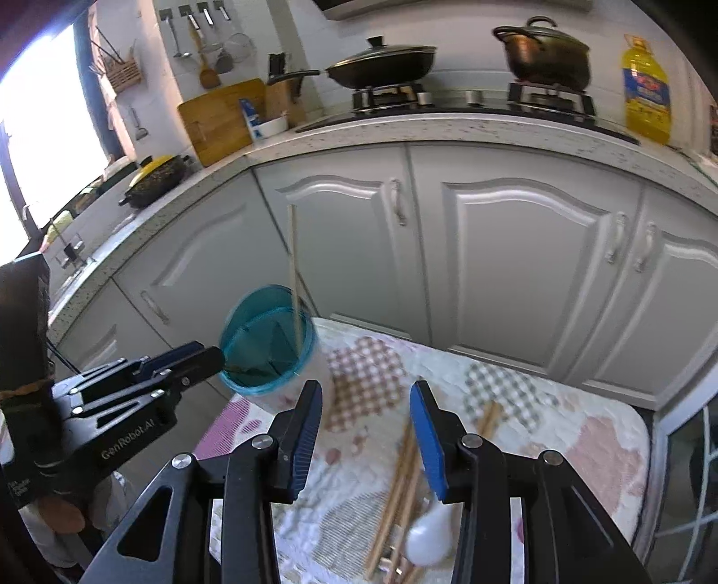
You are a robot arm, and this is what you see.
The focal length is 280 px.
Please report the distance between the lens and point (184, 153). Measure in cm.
76.7 centimeters
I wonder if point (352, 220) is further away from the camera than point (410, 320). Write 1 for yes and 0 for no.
0
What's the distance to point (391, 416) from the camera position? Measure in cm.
31.8 centimeters
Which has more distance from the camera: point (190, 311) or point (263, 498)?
Point (190, 311)
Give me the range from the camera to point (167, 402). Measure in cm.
10.5 centimeters
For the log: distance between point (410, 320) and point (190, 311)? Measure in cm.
61.8 centimeters
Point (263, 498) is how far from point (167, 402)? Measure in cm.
8.4 centimeters
